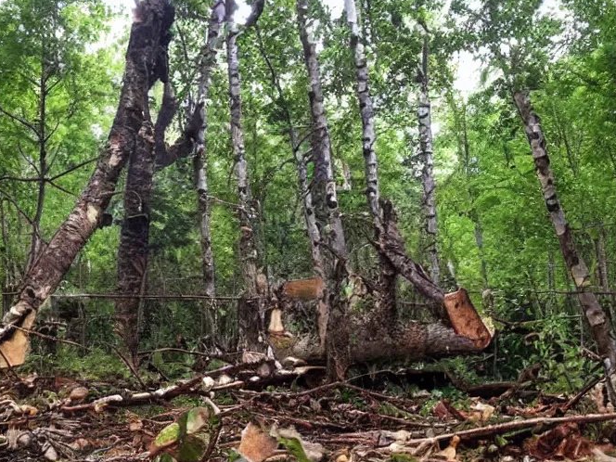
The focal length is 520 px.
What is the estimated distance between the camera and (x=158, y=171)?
1236cm

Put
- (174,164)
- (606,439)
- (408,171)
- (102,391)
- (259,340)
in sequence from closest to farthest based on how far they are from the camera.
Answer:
(606,439)
(102,391)
(259,340)
(174,164)
(408,171)

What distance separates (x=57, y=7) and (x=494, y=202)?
10.6 meters

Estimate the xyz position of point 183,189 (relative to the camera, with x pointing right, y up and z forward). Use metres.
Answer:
(-3.14, 1.04, 13.11)

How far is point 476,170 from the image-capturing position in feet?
59.3

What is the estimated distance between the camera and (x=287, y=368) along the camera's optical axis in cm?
511

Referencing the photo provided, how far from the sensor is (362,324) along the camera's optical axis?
17.7 feet

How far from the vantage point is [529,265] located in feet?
35.2

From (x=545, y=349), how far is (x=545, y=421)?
48.1 inches

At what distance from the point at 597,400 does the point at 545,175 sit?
57.1 inches

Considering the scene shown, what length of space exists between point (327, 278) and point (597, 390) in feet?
8.79

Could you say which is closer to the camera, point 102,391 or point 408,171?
point 102,391

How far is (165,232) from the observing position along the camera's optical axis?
1334cm

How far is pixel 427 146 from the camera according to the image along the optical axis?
13.2 meters

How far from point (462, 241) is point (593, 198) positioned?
12.6m

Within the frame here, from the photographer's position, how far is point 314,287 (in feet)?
25.3

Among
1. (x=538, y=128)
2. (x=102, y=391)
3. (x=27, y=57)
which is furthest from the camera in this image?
(x=27, y=57)

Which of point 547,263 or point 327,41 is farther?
point 327,41

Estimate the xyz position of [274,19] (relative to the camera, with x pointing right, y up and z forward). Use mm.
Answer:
(-799, 4985, 12292)

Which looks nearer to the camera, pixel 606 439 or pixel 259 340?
pixel 606 439

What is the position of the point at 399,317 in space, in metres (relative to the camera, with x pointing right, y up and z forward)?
(0.94, -0.89, 5.44)

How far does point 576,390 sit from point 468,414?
28.1 inches

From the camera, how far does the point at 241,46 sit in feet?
41.4
